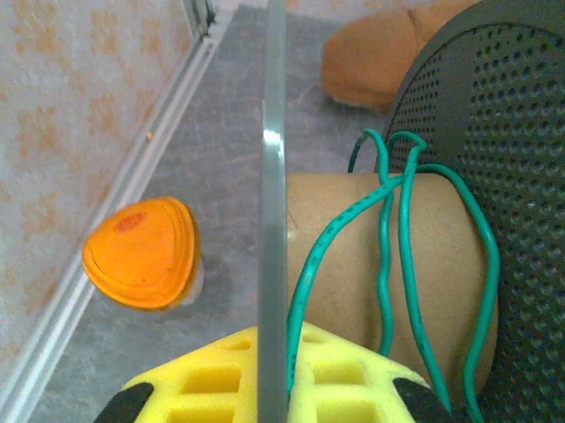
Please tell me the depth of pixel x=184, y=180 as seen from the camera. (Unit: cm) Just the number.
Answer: 42.8
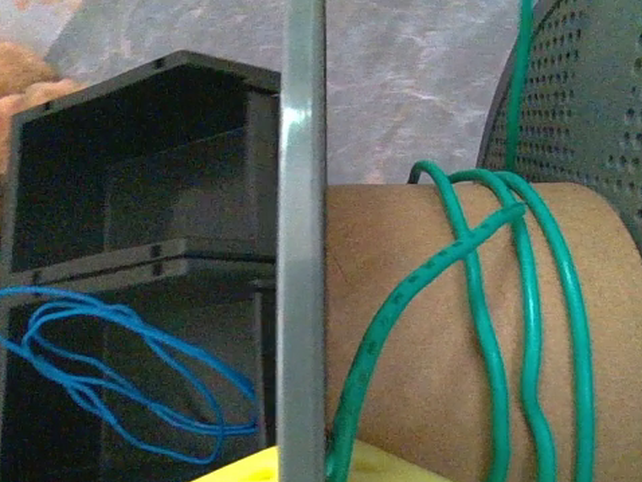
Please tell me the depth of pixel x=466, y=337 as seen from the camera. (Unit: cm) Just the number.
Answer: 9.5
